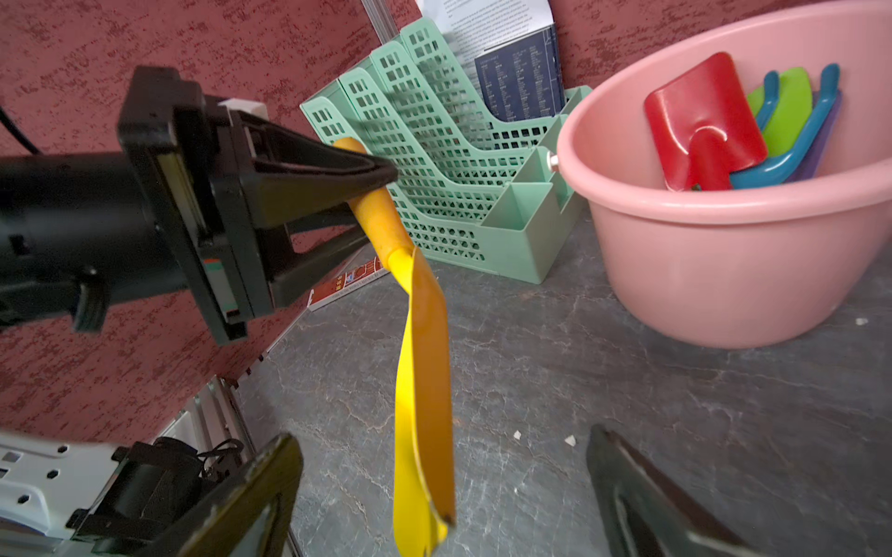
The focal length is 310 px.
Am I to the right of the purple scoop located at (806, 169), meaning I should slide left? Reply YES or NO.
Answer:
NO
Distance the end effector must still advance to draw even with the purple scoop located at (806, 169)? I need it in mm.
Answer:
184
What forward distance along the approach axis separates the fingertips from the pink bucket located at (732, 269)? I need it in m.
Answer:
0.117
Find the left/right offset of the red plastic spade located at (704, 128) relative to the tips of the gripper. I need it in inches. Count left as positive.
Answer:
-8.9
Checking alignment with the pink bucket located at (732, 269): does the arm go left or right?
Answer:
right
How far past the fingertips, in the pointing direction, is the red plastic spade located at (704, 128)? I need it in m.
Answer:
0.233
